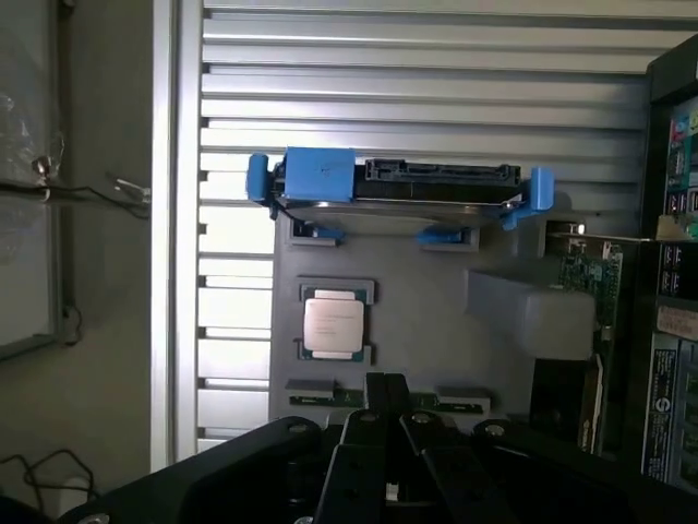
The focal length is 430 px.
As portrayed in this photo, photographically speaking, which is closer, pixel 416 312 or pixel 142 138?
pixel 416 312

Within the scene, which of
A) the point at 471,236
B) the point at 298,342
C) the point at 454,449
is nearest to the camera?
the point at 454,449

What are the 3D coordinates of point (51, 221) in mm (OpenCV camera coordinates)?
(-753, -117, 1079)

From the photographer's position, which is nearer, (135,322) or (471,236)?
(471,236)

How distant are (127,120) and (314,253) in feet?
3.421

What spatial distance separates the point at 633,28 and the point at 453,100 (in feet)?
0.455

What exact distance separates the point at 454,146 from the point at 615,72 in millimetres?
129

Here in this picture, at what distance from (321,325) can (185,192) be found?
14.4 cm

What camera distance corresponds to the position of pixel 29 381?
1.191 metres

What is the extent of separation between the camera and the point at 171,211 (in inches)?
12.84

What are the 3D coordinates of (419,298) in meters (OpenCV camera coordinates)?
(0.052, 0.023, 0.317)

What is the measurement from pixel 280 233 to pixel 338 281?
0.184ft

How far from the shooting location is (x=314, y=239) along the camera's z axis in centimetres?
28.4

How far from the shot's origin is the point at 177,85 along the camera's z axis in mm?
323

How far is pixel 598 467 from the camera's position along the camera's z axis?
0.089m

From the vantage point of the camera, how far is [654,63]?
295mm

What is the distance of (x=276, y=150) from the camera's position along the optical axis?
1.058 feet

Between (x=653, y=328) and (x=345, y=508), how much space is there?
319 mm

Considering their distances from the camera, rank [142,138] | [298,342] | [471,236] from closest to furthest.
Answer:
[471,236], [298,342], [142,138]

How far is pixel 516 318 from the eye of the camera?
0.195 metres

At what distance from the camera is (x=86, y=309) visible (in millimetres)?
1172

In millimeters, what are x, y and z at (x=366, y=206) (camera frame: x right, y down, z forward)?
(8, -24, 171)

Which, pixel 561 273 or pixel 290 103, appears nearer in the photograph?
pixel 561 273
